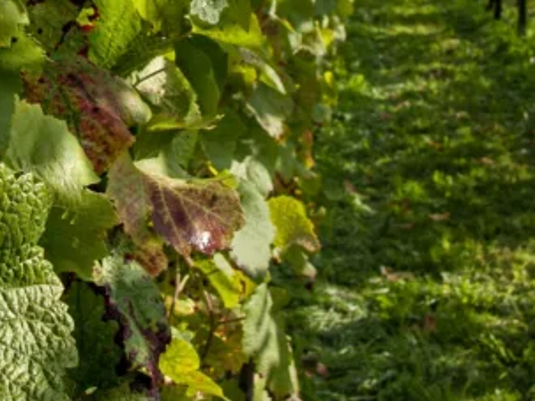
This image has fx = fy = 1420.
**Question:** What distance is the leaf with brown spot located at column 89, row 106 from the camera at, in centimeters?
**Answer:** 89.8

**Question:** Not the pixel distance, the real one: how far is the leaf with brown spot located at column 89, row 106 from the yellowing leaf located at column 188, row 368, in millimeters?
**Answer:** 293

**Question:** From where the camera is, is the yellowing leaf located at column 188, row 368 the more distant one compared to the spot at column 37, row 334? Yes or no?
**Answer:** yes

